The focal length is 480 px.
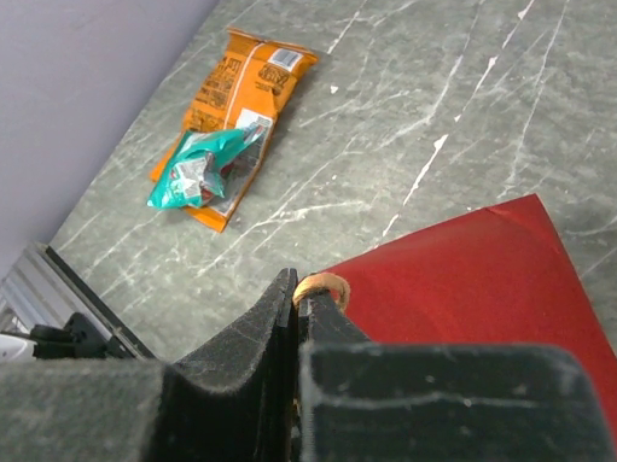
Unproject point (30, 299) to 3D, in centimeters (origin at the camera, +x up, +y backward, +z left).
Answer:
(-11.0, -76.9, 44.6)

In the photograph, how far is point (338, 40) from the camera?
677 millimetres

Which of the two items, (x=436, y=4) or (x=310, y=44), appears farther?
(x=310, y=44)

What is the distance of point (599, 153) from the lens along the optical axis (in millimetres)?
477

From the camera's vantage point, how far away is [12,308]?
0.781 meters

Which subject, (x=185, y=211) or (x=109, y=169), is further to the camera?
(x=109, y=169)

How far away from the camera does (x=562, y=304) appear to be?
1.335ft

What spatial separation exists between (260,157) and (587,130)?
397 millimetres

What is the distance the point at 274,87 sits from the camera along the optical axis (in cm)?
64.4

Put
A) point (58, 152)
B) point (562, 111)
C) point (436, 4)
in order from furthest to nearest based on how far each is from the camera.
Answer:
point (58, 152), point (436, 4), point (562, 111)

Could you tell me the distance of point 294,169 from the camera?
63.5 cm

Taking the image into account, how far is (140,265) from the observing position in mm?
697

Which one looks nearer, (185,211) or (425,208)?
(425,208)

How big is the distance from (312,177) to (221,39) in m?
0.338

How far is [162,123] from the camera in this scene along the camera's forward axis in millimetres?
781

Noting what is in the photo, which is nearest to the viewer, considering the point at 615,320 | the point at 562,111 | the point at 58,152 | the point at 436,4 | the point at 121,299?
the point at 615,320

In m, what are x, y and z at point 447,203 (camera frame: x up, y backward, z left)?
(0.031, -0.530, -0.156)

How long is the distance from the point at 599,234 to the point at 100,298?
2.139 feet

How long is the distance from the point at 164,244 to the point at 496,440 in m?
0.689

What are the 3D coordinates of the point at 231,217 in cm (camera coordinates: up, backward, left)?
(1.8, -65.4, 10.6)

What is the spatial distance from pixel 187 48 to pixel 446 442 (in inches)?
34.54

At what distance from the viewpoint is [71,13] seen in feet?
2.289

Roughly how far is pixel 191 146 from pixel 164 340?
0.262 meters
